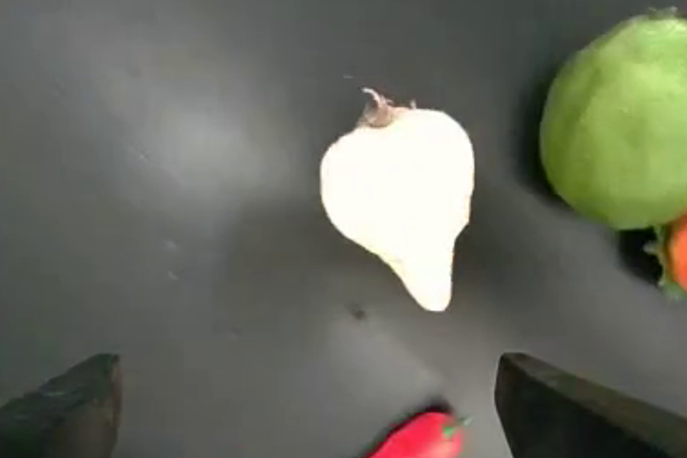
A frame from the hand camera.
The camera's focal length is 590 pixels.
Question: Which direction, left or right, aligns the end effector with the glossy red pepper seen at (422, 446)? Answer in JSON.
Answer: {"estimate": "right"}

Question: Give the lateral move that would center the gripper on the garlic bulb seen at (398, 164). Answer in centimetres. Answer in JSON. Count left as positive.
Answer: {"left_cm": -2.4}

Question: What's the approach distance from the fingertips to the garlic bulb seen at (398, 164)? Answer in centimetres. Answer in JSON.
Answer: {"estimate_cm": 6.2}

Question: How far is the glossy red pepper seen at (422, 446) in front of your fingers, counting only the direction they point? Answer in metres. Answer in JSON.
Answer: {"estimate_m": 0.065}

